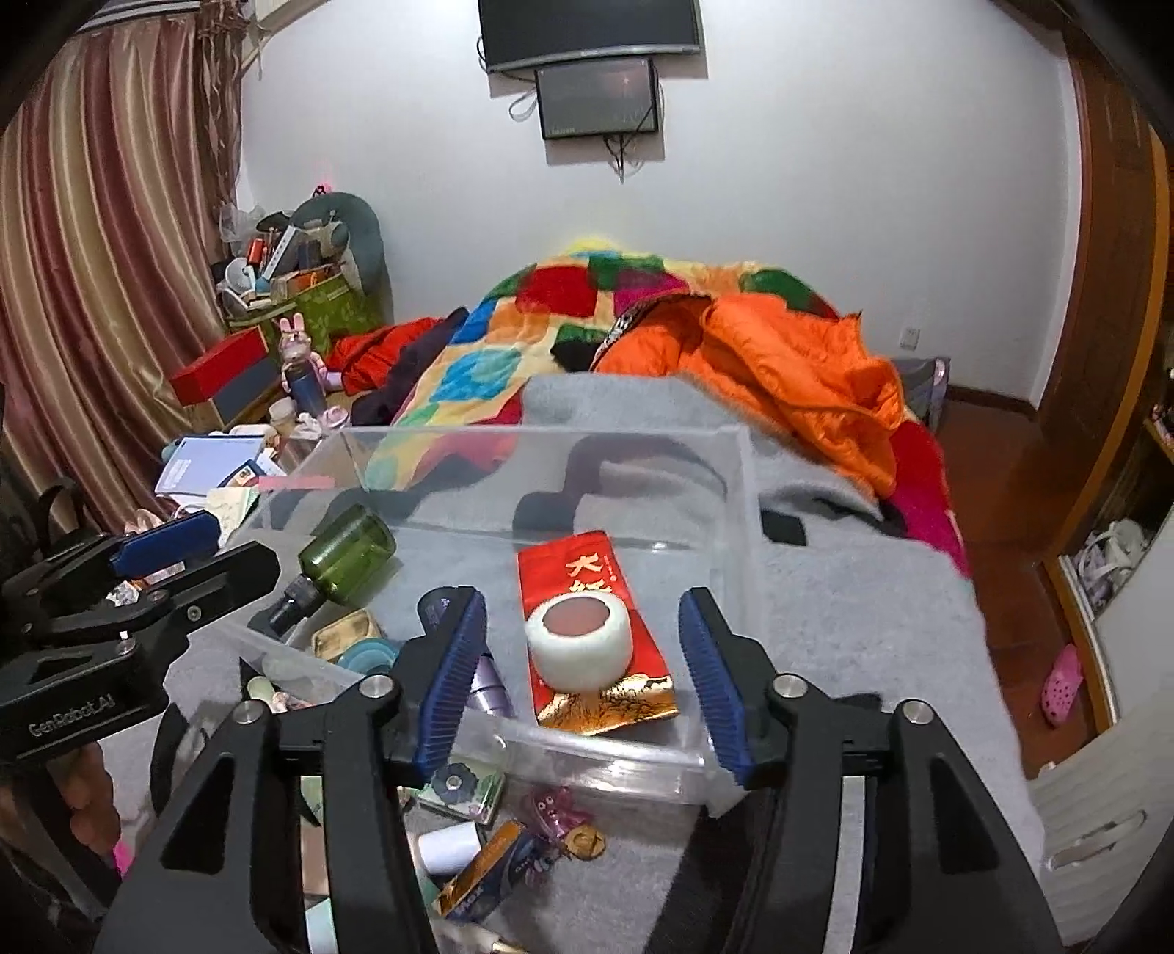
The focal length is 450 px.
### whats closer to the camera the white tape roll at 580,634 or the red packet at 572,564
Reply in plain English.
The white tape roll is closer.

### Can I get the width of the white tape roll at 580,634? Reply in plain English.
Approximately 38 mm.

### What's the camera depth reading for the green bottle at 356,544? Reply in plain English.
I'd say 245 mm.

